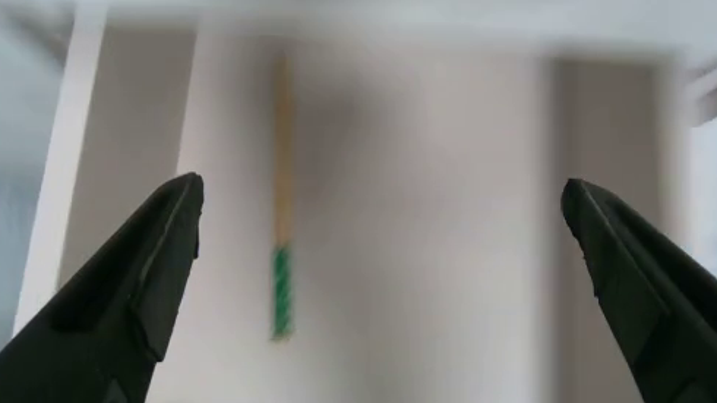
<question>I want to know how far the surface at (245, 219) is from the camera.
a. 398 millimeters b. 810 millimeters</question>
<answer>a</answer>
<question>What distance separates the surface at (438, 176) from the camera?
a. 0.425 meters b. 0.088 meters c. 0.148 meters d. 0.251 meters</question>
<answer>a</answer>
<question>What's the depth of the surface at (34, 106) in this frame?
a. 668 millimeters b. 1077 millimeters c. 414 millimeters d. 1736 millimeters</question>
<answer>c</answer>
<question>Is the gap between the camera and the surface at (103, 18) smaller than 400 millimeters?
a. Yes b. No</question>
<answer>a</answer>
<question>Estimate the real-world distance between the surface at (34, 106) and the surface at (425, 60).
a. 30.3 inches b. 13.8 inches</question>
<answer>b</answer>
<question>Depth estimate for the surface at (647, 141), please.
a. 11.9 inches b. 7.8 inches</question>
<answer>a</answer>
